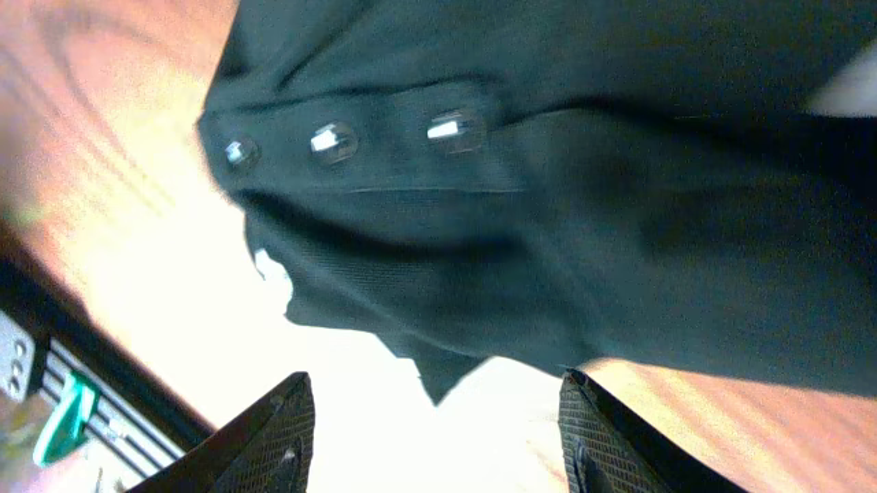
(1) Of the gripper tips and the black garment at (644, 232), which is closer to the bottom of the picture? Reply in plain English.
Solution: The gripper tips are closer to the bottom edge than the black garment at (644, 232).
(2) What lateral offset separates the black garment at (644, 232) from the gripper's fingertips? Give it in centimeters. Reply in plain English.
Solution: To line the gripper up with the black garment at (644, 232), it needs to move 6.0 cm right.
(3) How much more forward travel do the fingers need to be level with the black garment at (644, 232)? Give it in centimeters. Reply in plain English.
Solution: Ignoring sideways offset, the black garment at (644, 232) is ahead of the fingertips along the tool axis by 4.6 cm.
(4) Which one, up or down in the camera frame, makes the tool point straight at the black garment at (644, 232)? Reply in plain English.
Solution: To be aimed dead at the black garment at (644, 232), I should move in my camera view up.
